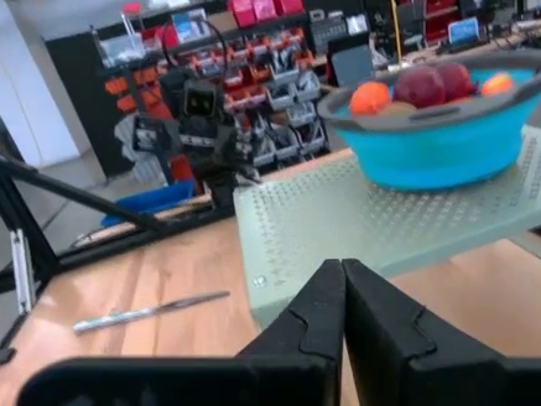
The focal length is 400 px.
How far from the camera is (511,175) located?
0.316 m

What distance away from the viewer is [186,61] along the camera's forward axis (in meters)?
2.301

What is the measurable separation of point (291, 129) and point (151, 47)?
1007 millimetres

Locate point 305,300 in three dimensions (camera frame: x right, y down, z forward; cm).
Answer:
(0.7, 1.9, 7.8)

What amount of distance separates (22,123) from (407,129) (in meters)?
5.481

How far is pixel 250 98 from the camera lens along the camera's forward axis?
7.732 feet

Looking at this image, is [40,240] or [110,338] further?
[40,240]

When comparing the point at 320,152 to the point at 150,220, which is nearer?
the point at 150,220

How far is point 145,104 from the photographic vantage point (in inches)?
102.88

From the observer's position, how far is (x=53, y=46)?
3.827 metres

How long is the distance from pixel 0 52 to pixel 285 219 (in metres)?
5.378

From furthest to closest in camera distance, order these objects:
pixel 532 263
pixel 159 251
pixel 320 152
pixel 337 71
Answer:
1. pixel 320 152
2. pixel 337 71
3. pixel 159 251
4. pixel 532 263

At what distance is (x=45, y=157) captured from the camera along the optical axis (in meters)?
4.961

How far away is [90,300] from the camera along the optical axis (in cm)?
65.9

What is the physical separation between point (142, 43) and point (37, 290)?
2242 mm

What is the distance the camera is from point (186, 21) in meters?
2.237

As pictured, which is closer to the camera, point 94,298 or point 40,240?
point 94,298

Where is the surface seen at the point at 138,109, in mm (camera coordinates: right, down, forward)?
(-834, -593, 2619)

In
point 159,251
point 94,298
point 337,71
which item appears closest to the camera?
point 94,298

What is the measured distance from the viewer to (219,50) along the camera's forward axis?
2.270 metres

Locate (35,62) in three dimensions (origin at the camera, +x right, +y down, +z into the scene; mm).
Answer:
(-2597, -1559, 4647)

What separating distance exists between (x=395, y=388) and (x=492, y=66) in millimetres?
409

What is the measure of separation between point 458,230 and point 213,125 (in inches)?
17.39
